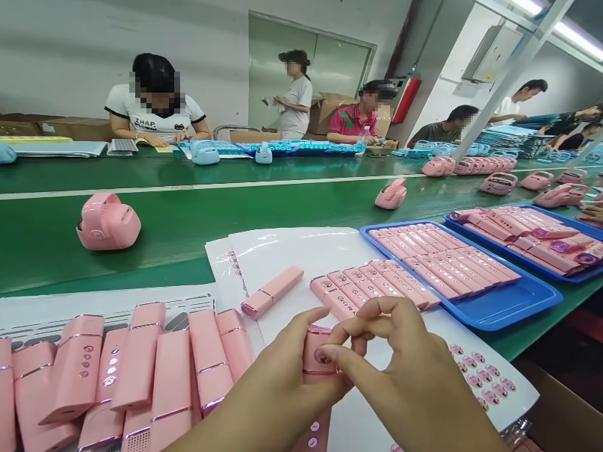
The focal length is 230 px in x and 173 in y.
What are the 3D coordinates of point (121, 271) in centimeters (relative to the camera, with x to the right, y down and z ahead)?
(-30.6, 10.2, 39.0)

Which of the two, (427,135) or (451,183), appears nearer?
(451,183)

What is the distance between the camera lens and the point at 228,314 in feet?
1.007

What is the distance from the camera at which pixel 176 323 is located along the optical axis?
0.305 meters

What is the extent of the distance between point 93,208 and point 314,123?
11.017 ft

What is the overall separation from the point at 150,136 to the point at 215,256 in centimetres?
118.9

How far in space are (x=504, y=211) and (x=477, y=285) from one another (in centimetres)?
37.7

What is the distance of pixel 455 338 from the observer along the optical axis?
1.129 feet

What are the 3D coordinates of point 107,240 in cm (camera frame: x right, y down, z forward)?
(-33.1, 3.2, 39.1)

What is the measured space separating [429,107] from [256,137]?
262.8 centimetres

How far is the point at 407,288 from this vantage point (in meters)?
0.387

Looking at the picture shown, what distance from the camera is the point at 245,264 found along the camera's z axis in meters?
0.412

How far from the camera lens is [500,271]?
485mm

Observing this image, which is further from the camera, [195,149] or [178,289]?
[195,149]

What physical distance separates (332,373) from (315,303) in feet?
0.600

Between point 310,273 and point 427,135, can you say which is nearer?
point 310,273

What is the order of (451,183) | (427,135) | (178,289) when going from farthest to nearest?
1. (427,135)
2. (451,183)
3. (178,289)

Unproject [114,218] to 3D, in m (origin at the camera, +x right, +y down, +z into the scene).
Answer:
(-0.327, -0.018, 0.401)

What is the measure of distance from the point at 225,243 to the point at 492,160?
178.5 cm

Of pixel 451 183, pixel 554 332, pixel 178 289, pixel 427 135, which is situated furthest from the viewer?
pixel 427 135

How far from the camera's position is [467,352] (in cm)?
32.3

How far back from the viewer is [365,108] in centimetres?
166.5

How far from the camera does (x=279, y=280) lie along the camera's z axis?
357 millimetres
